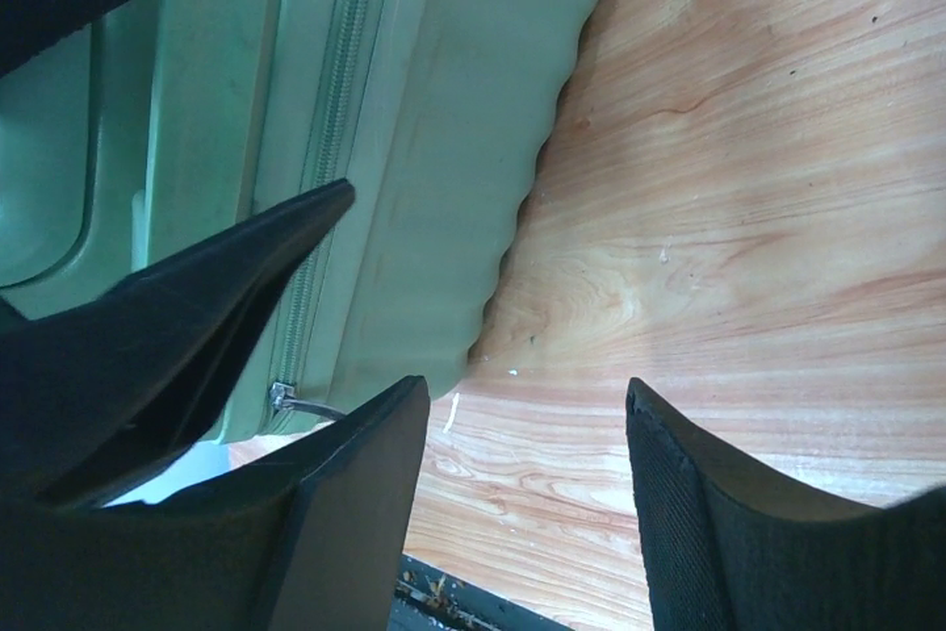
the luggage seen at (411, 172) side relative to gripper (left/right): Left.
